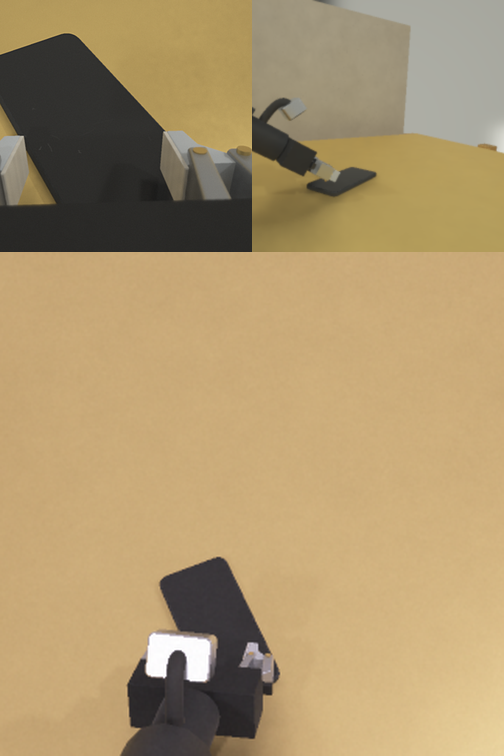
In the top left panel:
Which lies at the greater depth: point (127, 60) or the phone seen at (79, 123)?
Point (127, 60)
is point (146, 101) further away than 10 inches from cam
No
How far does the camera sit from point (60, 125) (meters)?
0.140 meters
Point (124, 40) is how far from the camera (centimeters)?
20.2 centimeters
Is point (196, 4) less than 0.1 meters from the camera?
No
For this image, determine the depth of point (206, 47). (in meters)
0.210 meters
